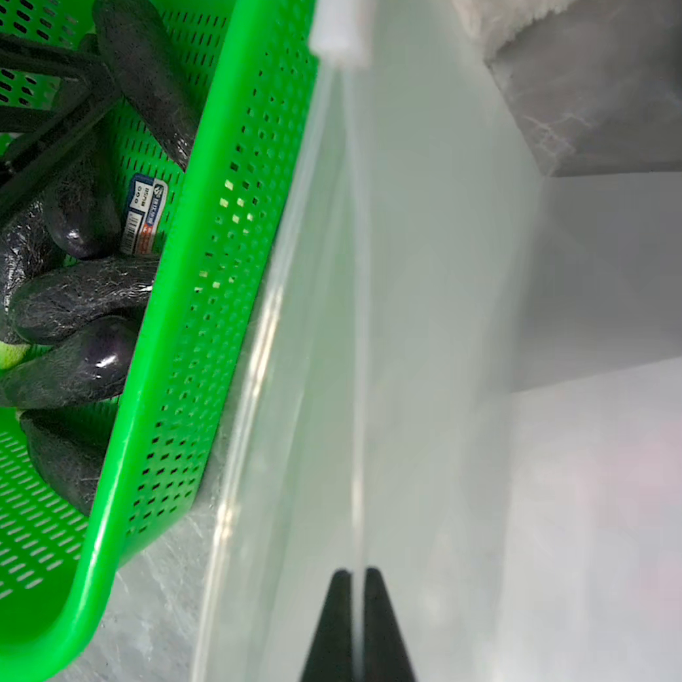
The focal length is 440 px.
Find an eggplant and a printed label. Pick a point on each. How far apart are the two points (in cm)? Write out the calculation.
Eggplant: at (56, 302), depth ≈ 26.6 cm
Printed label: at (148, 191), depth ≈ 28.5 cm
Gap across the image ≈ 8.3 cm
Depth gap = 28.5 - 26.6 = 1.9 cm
Straight-line distance = √(gap across the image² + depth gap²) = √(8.3² + 1.9²) = 8.5 cm
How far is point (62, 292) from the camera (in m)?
0.265
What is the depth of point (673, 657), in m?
0.174
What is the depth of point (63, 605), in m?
0.209
